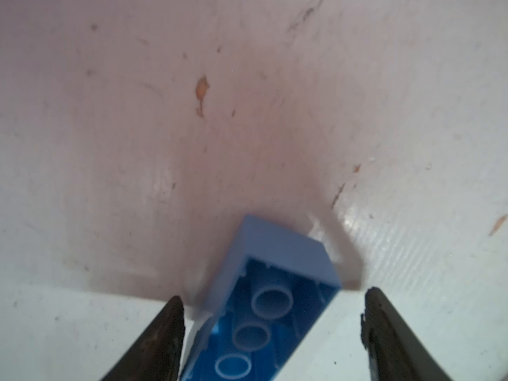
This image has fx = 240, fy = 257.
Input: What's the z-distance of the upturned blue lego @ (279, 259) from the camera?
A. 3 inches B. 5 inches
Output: A
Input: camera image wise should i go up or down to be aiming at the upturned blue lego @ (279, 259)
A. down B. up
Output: B
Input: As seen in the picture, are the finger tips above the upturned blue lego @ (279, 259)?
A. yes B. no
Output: B
